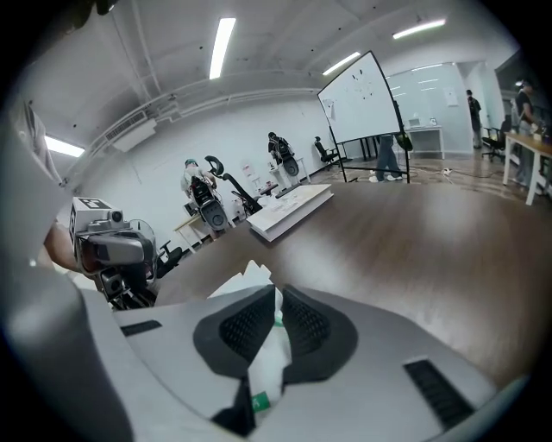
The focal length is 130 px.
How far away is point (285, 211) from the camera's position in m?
0.369

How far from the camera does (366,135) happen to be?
1.290 m

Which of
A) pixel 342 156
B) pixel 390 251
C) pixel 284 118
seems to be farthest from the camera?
pixel 342 156

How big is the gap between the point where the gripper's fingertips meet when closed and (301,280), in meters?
0.106

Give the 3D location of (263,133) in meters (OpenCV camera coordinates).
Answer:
(-0.436, -2.532, 3.279)

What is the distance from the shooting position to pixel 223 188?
3.084 metres

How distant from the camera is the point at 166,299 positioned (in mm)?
274

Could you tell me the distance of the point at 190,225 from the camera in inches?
108.85

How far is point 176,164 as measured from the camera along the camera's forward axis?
2.508m

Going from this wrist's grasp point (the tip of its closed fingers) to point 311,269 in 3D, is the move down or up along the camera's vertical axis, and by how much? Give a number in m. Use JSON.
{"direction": "down", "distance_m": 0.026}

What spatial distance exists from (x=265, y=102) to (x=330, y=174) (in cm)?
300.1

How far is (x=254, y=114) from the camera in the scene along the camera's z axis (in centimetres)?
305.0

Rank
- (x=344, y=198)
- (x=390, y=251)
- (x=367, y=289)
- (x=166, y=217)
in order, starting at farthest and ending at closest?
1. (x=166, y=217)
2. (x=344, y=198)
3. (x=390, y=251)
4. (x=367, y=289)

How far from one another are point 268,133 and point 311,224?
157.18 inches

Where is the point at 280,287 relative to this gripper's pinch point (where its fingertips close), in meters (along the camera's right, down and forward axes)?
(0.010, 0.053, 0.094)

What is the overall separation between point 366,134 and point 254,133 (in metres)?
2.919

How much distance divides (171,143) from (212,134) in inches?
41.85

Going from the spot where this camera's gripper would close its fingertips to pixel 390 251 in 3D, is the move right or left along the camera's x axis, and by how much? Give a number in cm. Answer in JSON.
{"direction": "right", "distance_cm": 17.7}

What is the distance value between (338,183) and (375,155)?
15.407 ft

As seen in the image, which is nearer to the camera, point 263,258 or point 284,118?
point 263,258

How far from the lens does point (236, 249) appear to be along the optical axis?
37.2 centimetres

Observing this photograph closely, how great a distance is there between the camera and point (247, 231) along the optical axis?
45.5 cm

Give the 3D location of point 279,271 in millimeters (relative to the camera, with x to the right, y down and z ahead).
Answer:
(2, 91, 232)

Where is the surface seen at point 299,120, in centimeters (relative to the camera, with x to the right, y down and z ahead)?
(69.7, -340.1, 367.7)

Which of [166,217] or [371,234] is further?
[166,217]

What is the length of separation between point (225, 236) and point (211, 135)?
3.510 meters

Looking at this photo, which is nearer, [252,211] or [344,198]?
[344,198]
